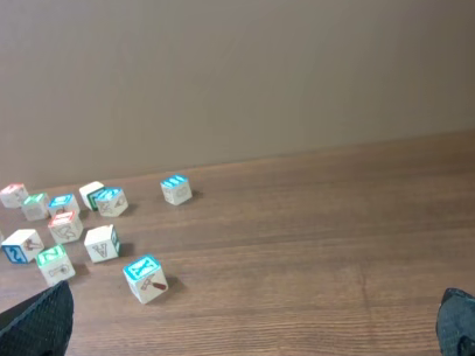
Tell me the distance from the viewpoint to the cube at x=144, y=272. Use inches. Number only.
14.2
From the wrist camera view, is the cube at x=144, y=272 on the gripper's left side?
yes
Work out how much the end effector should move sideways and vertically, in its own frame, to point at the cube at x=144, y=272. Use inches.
left by 4.3; down by 6.7
